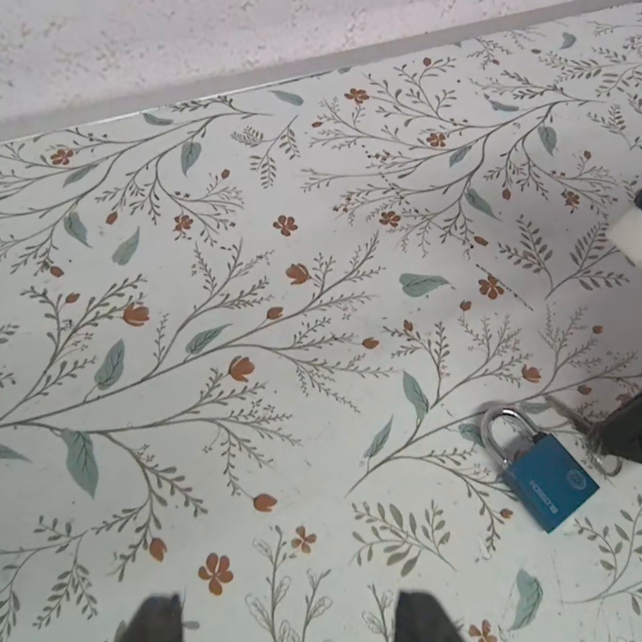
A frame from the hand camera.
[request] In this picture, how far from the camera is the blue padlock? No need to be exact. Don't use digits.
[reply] Thirty-two centimetres.
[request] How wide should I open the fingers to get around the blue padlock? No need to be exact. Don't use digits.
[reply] Four centimetres.
